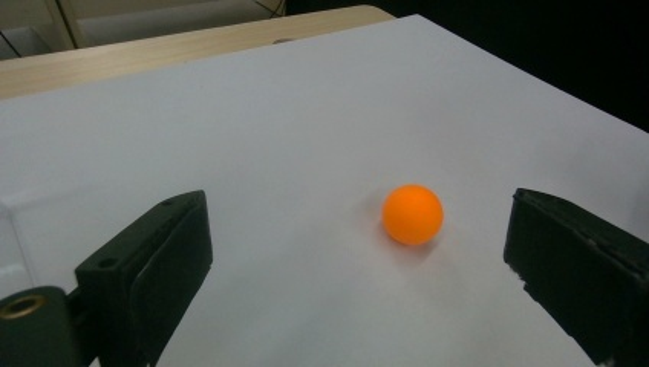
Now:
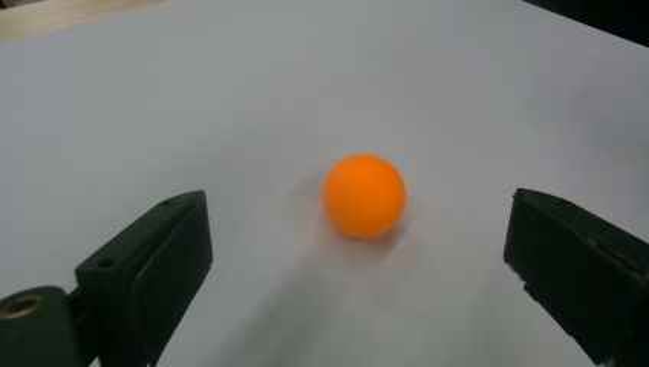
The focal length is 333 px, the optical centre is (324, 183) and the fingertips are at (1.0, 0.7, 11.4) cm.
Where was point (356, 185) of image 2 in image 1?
[410, 205]
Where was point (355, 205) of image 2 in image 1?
[409, 219]
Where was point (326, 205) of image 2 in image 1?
[385, 219]
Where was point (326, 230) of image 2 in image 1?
[380, 238]
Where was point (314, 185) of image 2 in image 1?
[370, 205]
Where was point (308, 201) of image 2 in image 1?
[366, 216]
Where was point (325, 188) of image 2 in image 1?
[385, 206]
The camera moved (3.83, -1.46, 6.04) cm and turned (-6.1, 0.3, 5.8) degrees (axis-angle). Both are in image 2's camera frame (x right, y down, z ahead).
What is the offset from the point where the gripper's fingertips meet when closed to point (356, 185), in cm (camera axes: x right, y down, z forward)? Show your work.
Same point in image 1: (410, 205)
Lens distortion: small
Corrected for the turn = (410, 205) rotated by (6.1, -0.3, -5.8) degrees = (408, 161)
Disparity in x = 408 − 356 = 52 px
Pixels from centre = 408 − 324 = 84 px
Depth = (focal length × move right − pixels from centre × move ahead) / disparity = (333 × 3.83 − 84 × 6.04) / 52 = (1275.39 − 507.36) / 52 = 768.03 / 52 = 14.8 cm
Right of the camera = (x − centre x) × depth / focal length = (356 − 324) × 14.8 / 333 = 1.4 cm
Down from the camera = (y − centre y) × depth / focal length = (185 − 183) × 14.8 / 333 = 0.1 cm
From the fingertips = (right, down, depth) − fingertips = (1.4, 0.1, 14.8) − (1.0, 0.7, 11.4) = (0.4, -0.6, 3.4) cm
If I closed now, would that point be between the fingertips? no
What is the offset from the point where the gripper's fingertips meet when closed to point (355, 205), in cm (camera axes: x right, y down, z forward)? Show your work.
Same point in image 1: (409, 219)
Lens distortion: small
Corrected for the turn = (409, 219) rotated by (6.1, -0.3, -5.8) degrees = (408, 175)
Disparity in x = 408 − 355 = 53 px
Pixels from centre = 408 − 324 = 84 px
Depth = (focal length × move right − pixels from centre × move ahead) / disparity = (333 × 3.83 − 84 × 6.04) / 53 = (1275.39 − 507.36) / 53 = 768.03 / 53 = 14.5 cm
Right of the camera = (x − centre x) × depth / focal length = (355 − 324) × 14.5 / 333 = 1.3 cm
Down from the camera = (y − centre y) × depth / focal length = (205 − 183) × 14.5 / 333 = 1.0 cm
From the fingertips = (right, down, depth) − fingertips = (1.3, 1.0, 14.5) − (1.0, 0.7, 11.4) = (0.3, 0.3, 3.1) cm
If I closed now, would that point be between the fingertips? no
